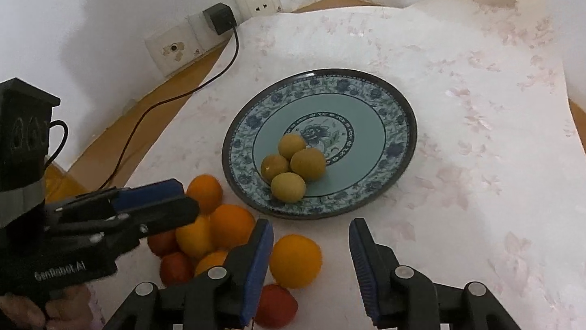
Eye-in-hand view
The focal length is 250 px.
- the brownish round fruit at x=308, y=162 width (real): 2.7 centimeters
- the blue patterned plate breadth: 17.2 centimeters
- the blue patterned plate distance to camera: 23.9 centimeters
